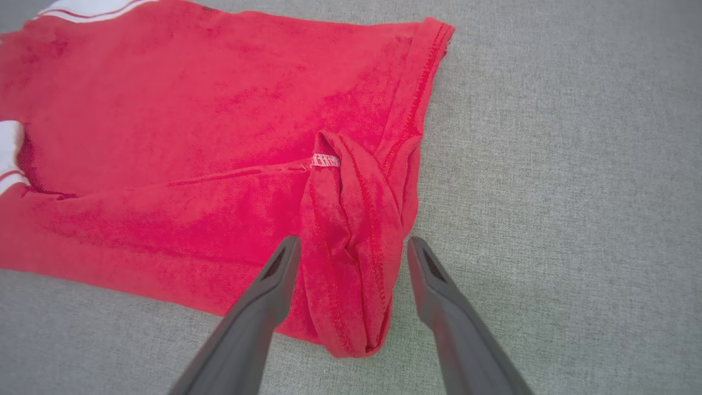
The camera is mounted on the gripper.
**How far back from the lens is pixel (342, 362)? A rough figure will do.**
15cm.

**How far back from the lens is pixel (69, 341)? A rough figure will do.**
17cm.

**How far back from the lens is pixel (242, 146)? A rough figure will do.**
17cm.

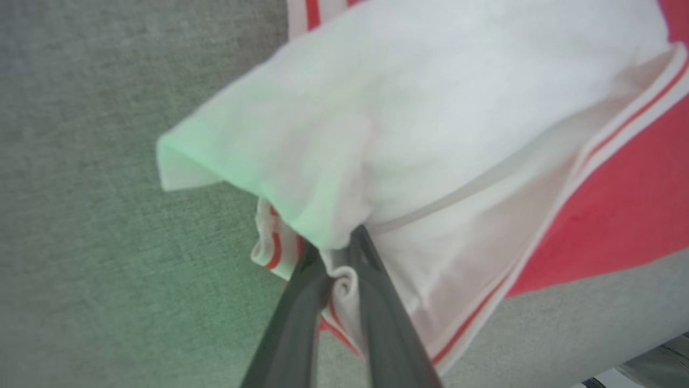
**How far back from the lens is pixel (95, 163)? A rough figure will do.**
7cm.

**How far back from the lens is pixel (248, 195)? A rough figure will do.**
8cm.

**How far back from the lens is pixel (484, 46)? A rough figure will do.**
7cm.

